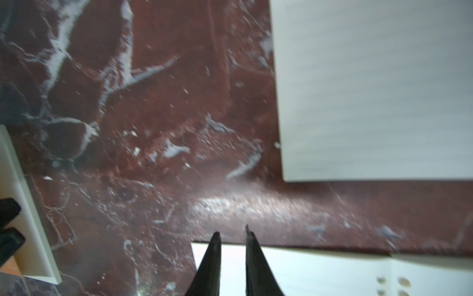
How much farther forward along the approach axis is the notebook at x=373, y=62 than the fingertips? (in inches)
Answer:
Around 1.5 inches to go.
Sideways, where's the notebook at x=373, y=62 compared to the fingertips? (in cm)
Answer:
7.6 centimetres right to line up with the notebook at x=373, y=62.
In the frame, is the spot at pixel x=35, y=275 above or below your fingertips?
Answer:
In the frame, the spot at pixel x=35, y=275 is below the fingertips.
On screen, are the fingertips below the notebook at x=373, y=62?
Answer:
Yes.
